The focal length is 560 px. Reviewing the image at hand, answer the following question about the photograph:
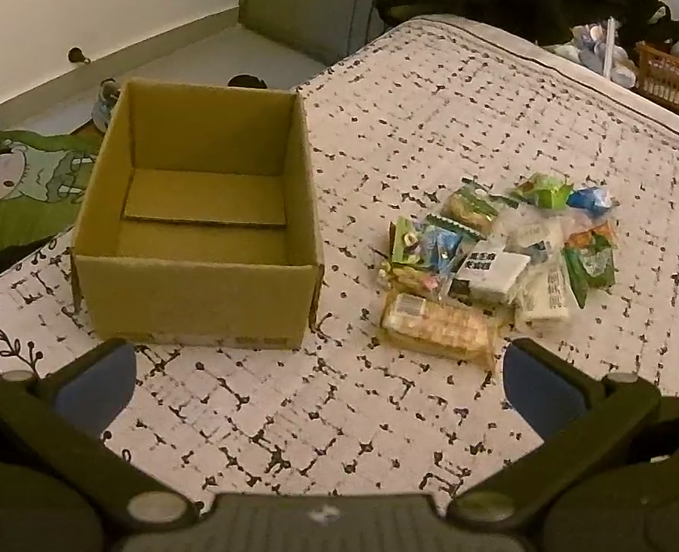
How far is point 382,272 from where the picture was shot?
0.44 meters

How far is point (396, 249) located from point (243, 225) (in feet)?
0.42

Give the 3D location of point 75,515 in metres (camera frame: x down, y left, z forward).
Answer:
(0.029, 0.030, 0.057)

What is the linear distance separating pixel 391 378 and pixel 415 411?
31 millimetres

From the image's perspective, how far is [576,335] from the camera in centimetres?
41.6

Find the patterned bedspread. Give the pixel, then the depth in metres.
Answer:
[480,129], 0.609 metres

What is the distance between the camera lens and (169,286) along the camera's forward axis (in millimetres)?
322

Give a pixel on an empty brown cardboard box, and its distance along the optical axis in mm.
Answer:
[197, 219], 451 mm

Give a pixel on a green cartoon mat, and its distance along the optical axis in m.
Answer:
[4, 189], 1.048 m

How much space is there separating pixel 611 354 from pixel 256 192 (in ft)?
1.07

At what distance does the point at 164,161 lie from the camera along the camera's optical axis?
1.570 ft

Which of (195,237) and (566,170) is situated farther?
(566,170)

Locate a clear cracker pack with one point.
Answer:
[438,329]

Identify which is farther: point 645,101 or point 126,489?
point 645,101

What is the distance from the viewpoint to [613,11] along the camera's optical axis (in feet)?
2.73

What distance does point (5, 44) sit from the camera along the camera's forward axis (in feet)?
3.54

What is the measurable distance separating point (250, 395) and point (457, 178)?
308 millimetres

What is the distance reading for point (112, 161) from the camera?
38.6 cm

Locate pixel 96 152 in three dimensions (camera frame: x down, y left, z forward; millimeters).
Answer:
(-270, 553, 1167)

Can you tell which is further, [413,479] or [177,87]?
[177,87]

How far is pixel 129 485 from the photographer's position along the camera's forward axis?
0.07 meters
